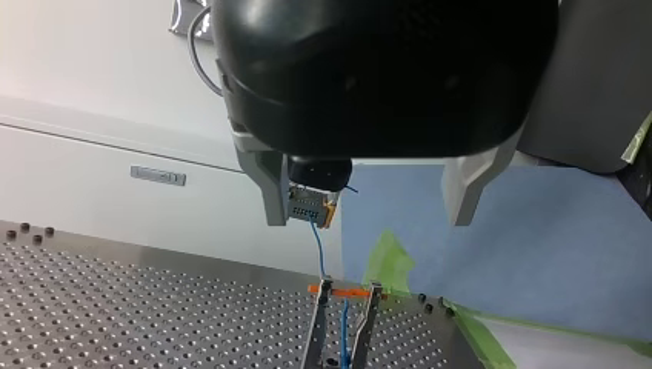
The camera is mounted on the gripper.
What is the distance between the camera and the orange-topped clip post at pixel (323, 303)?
0.218 meters.
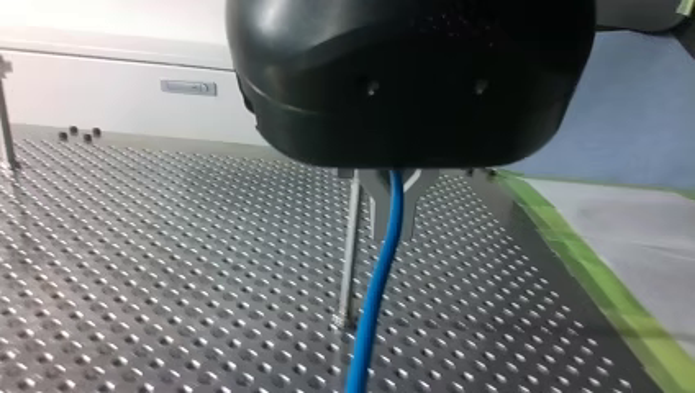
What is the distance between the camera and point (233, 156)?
0.635 meters.
